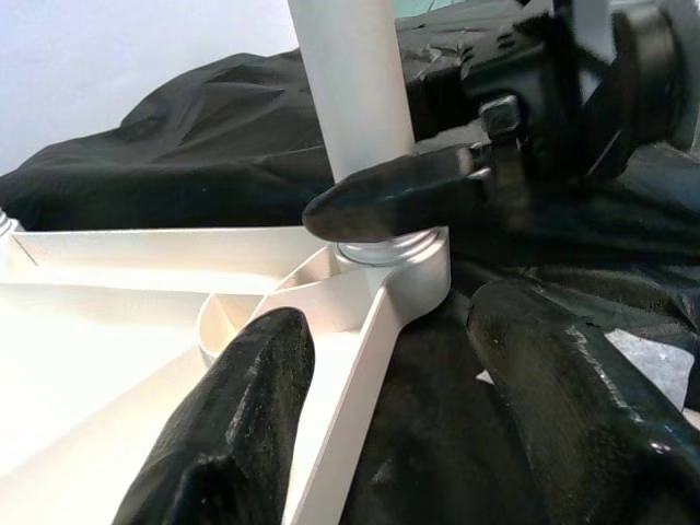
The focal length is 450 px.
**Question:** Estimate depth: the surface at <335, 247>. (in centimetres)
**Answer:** 20.8 centimetres

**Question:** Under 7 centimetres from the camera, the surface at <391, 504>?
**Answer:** no

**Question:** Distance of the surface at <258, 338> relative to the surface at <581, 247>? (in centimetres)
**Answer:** 19.6 centimetres

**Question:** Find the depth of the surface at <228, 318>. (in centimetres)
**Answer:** 21.1 centimetres

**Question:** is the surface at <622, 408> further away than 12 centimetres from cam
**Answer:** no

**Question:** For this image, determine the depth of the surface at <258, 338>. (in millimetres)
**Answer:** 79 millimetres

